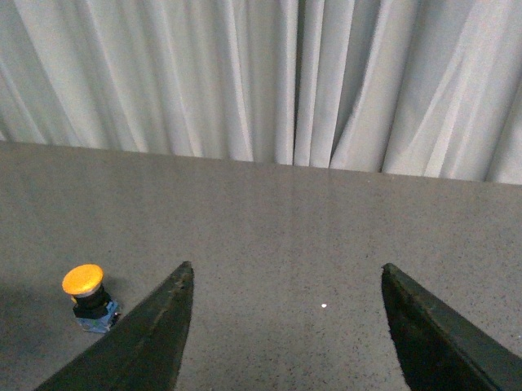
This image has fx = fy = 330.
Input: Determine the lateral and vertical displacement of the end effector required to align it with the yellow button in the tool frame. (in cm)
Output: left: 18.2; down: 15.7
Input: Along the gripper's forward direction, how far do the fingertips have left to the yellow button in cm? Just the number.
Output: 15.9
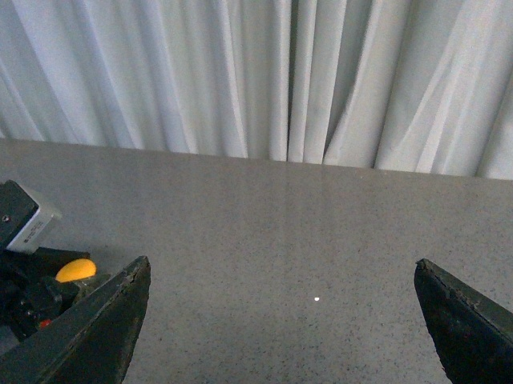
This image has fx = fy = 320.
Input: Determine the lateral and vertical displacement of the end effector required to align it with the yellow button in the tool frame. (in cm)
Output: left: 18.6; down: 15.5
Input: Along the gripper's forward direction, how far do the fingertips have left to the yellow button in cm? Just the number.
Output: 16.5
